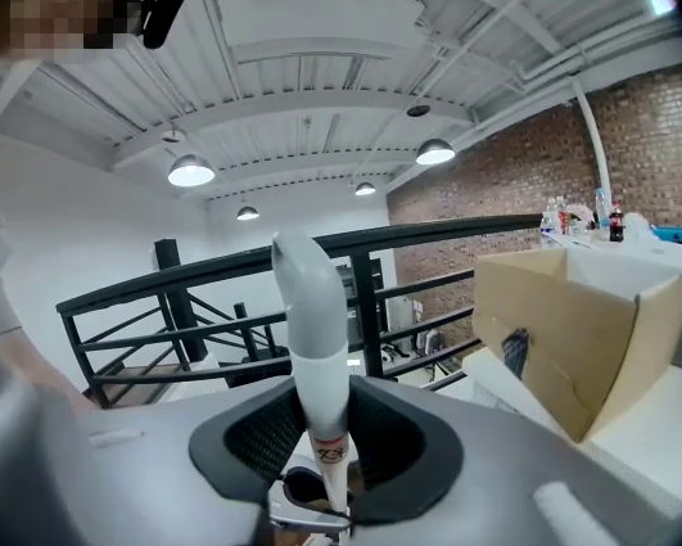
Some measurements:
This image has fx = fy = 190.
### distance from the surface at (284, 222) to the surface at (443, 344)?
About 5.67 m.

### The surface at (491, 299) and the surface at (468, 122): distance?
About 3.97 m.

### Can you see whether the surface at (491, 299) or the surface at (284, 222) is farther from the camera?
The surface at (284, 222).

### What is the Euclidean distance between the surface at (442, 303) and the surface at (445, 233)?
About 4.49 m.

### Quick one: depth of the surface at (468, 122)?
About 2.53 m.

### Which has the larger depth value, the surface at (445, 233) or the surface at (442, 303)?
The surface at (442, 303).

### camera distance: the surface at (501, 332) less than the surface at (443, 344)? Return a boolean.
True

